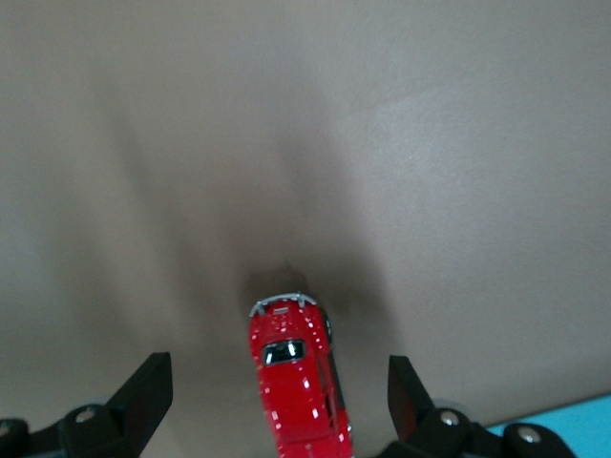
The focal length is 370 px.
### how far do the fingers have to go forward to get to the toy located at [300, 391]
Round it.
2 centimeters

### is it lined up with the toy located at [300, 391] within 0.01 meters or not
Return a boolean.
false

